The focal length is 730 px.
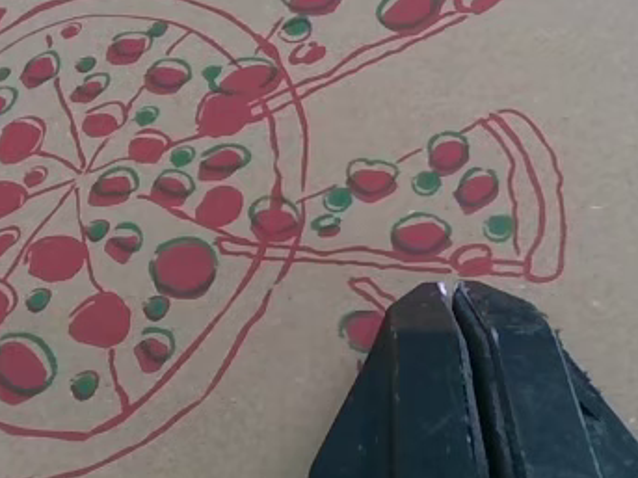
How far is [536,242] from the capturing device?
0.344 ft

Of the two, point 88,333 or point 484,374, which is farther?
point 88,333

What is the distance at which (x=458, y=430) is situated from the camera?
0.209 ft

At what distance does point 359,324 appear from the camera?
4.26 inches

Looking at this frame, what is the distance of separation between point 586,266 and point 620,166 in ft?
0.059

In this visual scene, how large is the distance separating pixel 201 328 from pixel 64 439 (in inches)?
0.93

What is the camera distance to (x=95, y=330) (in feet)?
0.366

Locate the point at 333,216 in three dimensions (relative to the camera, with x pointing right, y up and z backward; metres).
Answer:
(0.003, 0.003, -0.116)

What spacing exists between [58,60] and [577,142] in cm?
10.1

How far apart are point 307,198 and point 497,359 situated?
2.17 inches

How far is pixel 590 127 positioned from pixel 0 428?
98mm

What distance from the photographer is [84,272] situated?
11.8 cm

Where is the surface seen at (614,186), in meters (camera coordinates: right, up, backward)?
(0.044, 0.008, -0.106)

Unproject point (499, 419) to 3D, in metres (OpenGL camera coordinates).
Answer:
(0.016, -0.016, -0.065)

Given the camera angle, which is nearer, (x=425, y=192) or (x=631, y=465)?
(x=631, y=465)

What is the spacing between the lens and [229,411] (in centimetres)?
10.1

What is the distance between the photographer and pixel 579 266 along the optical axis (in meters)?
0.101

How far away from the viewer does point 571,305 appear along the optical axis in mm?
99

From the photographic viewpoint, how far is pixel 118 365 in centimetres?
10.8

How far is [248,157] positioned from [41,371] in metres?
0.046
